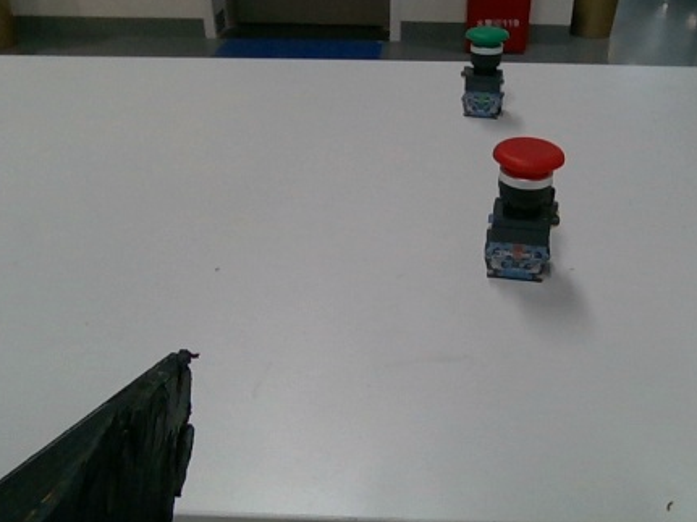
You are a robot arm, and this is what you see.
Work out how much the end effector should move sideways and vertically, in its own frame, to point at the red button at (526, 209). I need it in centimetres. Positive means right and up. [6.1, -9.3]
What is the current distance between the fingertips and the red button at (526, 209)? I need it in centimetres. 25.4
